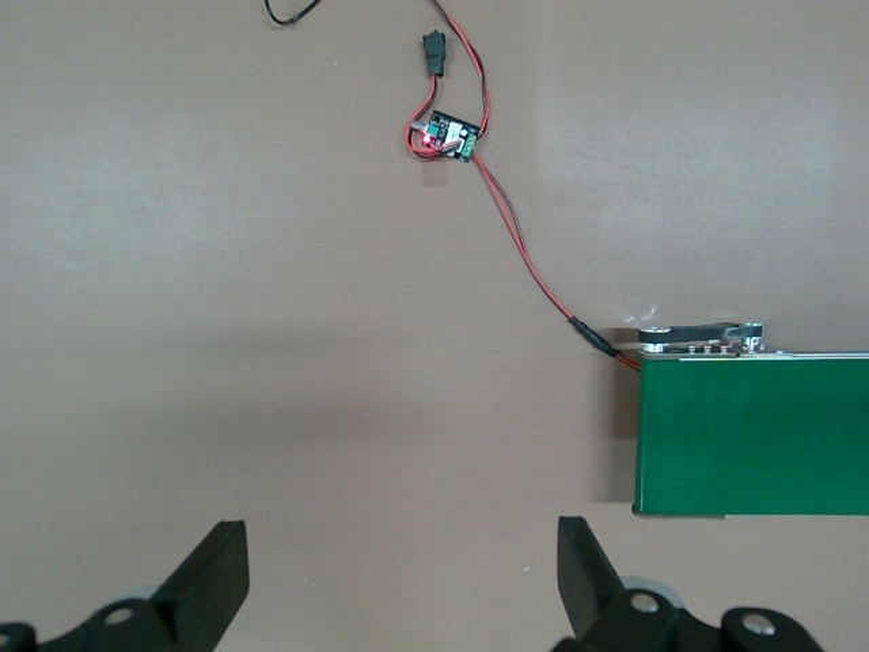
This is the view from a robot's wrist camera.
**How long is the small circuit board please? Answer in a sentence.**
I'd guess 5.1 cm.

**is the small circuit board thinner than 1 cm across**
No.

